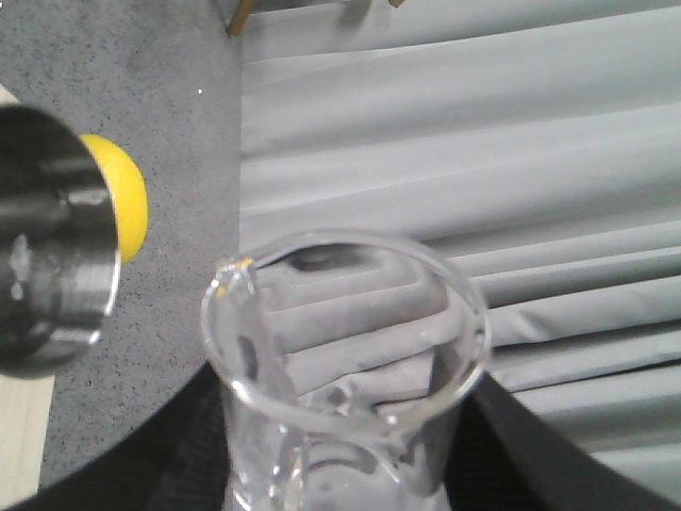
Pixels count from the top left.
(1) Tell me which of the surface at (x=604, y=435) and the surface at (x=15, y=408) is more distant from the lens.
Solution: the surface at (x=604, y=435)
(2) how far between the surface at (x=604, y=435) and the surface at (x=617, y=66)
Solution: ~48.7 cm
(3) Would you say the surface at (x=198, y=446) is behind the surface at (x=222, y=111), depth-wise, from the camera's view? True or false?
Solution: false
(4) Does the surface at (x=108, y=414) lie farther from the camera than the surface at (x=617, y=66)? True or false?
Solution: false
